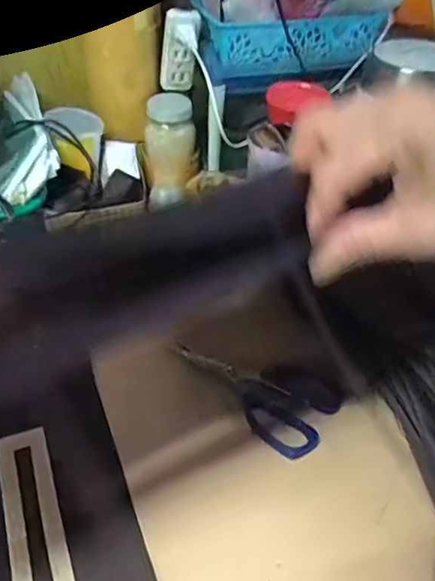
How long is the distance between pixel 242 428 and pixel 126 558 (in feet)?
0.481

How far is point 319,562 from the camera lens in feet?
1.281

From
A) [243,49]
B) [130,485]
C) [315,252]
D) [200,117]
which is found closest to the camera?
[315,252]

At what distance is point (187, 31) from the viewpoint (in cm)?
64.0

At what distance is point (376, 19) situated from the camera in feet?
2.250

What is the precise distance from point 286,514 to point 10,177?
0.458 meters

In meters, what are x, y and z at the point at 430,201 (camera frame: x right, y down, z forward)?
(0.092, -0.038, 0.225)

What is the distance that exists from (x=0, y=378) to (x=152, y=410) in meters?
0.151

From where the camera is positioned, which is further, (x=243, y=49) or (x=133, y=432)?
(x=243, y=49)

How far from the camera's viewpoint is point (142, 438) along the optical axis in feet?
1.524

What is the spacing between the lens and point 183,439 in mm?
465

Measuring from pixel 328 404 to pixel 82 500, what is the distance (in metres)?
0.236

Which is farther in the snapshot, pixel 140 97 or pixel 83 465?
pixel 140 97

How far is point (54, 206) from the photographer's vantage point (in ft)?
2.004

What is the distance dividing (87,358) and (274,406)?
0.641 ft

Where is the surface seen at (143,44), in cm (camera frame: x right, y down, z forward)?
(-9.4, -31.1, 66.0)

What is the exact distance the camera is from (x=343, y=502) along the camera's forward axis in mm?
421

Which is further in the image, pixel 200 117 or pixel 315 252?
pixel 200 117

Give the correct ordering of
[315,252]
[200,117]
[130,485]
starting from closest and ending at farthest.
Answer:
[315,252], [130,485], [200,117]

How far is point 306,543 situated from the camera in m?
0.400

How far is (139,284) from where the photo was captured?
0.567 meters

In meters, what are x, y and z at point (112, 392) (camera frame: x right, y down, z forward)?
(-0.102, 0.099, 0.500)

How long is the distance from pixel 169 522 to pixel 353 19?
25.08 inches
